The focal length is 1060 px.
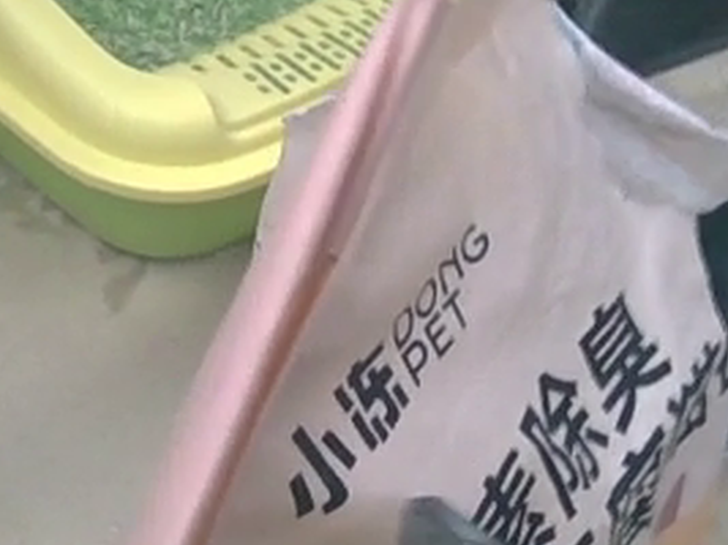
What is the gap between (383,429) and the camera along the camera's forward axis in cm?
17.6

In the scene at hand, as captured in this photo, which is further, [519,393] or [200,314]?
[200,314]

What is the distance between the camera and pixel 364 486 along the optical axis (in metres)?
0.171

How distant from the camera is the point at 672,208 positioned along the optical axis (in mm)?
235

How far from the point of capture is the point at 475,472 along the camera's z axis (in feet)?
0.629

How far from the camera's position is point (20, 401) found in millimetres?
424

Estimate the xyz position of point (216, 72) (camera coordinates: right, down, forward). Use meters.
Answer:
(-0.060, -0.081, 0.433)

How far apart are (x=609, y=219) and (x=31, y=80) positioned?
0.870 feet

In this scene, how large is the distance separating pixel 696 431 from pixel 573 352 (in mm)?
45

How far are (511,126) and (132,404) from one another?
0.883 ft

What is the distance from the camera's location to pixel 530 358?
0.676 ft

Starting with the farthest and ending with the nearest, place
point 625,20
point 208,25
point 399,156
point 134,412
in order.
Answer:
point 208,25
point 134,412
point 625,20
point 399,156

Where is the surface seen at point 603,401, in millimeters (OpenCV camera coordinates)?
(47, 26, 217)

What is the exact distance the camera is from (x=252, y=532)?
157 millimetres

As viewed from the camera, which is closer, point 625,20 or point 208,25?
point 625,20

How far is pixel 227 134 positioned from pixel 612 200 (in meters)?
0.209

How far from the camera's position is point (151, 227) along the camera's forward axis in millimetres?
446

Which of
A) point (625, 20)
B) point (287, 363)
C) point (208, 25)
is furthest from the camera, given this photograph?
point (208, 25)

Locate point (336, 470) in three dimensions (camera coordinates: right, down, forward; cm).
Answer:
(-0.4, 3.1, 16.7)

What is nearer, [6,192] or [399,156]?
[399,156]

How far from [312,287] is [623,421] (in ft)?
0.297

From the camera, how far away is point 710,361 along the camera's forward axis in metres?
0.237

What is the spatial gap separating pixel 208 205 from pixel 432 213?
0.258 meters
